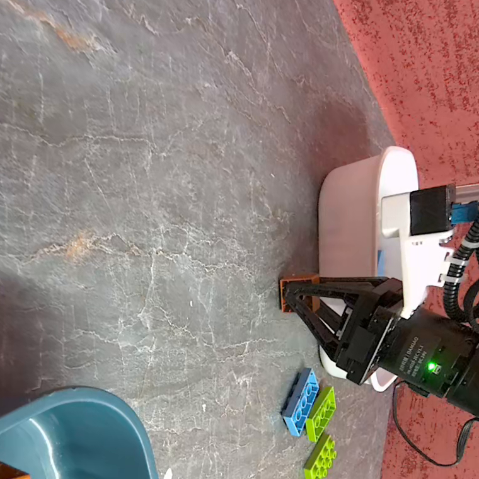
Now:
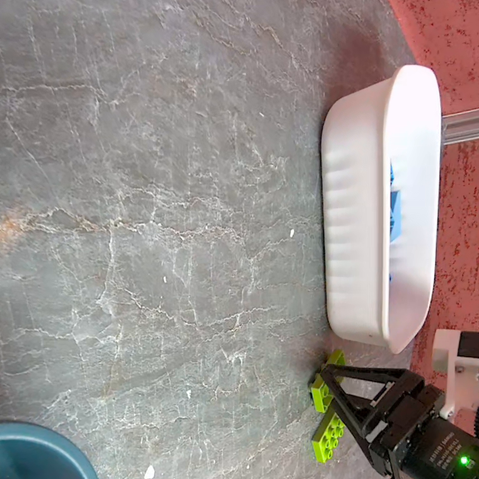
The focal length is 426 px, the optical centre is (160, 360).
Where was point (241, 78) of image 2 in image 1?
[258, 144]
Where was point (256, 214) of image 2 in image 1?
[265, 257]
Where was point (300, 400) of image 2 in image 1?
[295, 428]
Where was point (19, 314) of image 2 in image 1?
[80, 317]
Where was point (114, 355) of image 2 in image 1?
[148, 363]
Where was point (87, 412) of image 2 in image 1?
hidden
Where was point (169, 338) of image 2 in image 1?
[191, 355]
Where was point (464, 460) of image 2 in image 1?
moved
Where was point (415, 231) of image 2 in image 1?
hidden
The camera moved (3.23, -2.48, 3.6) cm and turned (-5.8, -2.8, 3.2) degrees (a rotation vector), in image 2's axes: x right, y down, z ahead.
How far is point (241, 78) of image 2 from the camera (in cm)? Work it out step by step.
Match in image 1: (258, 144)
Lens distortion: small, but non-square pixels can throw off triangulation
Estimated depth ≈ 31.0 cm
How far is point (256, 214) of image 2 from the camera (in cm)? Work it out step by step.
Match in image 1: (265, 257)
Lens distortion: small, but non-square pixels can throw off triangulation
Estimated depth ≈ 34.3 cm
